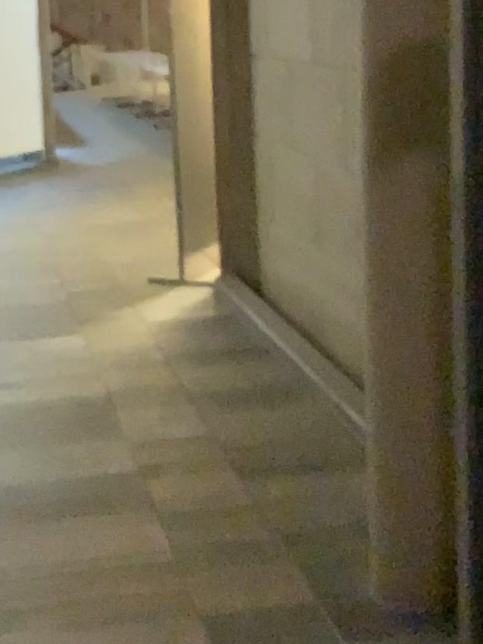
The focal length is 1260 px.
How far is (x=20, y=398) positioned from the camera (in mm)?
4911

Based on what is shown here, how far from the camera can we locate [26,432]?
454 cm

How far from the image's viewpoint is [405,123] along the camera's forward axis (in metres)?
2.96

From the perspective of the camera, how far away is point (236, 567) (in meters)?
3.49

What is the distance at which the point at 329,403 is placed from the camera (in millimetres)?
4786

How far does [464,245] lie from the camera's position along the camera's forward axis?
2.27 metres

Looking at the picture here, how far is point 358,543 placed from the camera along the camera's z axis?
3.62 m

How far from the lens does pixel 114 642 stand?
122 inches
